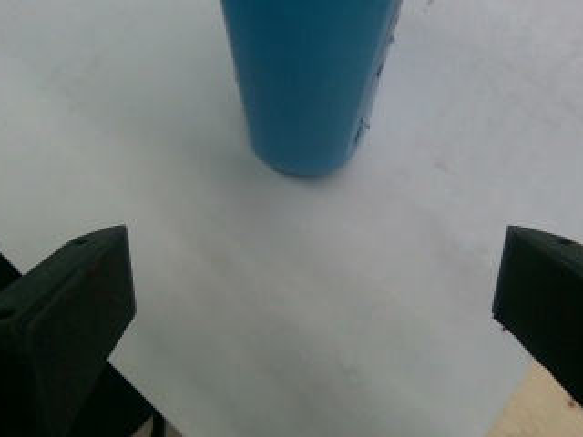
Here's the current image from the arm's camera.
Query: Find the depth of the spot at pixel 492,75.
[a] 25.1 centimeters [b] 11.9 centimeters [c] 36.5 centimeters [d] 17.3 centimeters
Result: [d]
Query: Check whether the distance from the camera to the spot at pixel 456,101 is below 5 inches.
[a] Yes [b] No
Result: [b]
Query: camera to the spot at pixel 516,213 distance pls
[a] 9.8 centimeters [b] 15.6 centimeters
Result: [b]
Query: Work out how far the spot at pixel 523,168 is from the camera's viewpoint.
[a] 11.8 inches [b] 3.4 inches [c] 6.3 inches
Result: [c]
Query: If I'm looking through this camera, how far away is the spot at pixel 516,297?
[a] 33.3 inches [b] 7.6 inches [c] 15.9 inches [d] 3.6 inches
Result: [d]
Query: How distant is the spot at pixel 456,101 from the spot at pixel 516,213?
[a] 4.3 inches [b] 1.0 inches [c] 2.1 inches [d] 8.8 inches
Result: [c]
